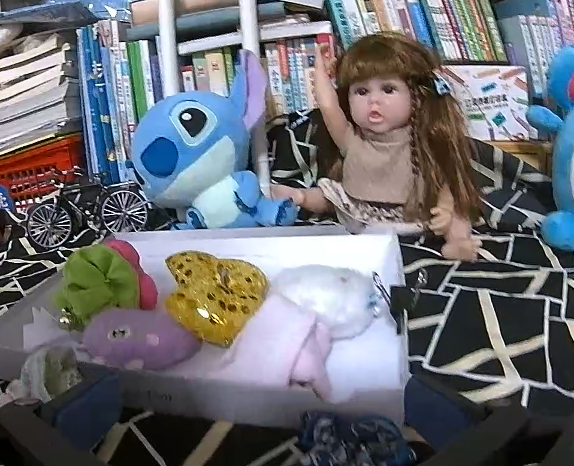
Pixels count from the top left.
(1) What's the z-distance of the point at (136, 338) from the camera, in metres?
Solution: About 0.268 m
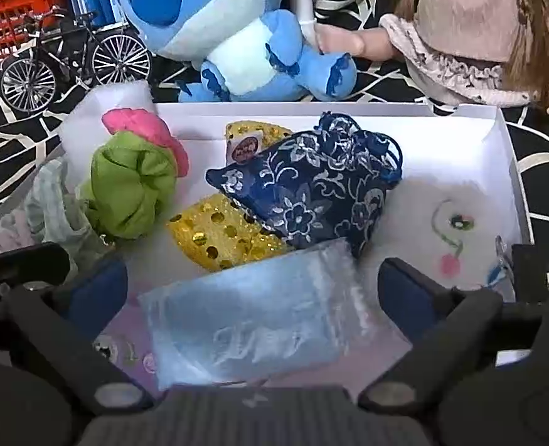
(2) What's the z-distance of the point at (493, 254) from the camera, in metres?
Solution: About 0.186 m
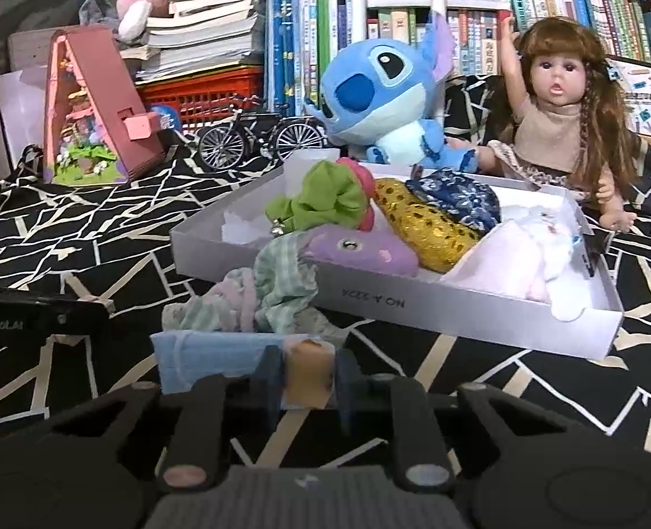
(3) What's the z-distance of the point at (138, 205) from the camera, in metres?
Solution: About 0.443 m
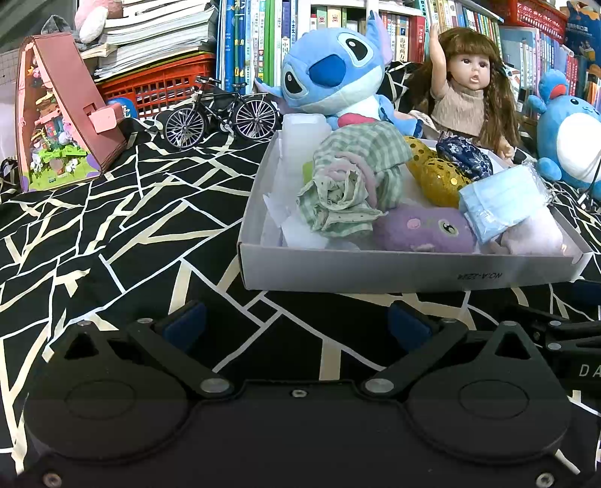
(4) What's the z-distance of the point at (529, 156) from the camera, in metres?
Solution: About 0.389 m
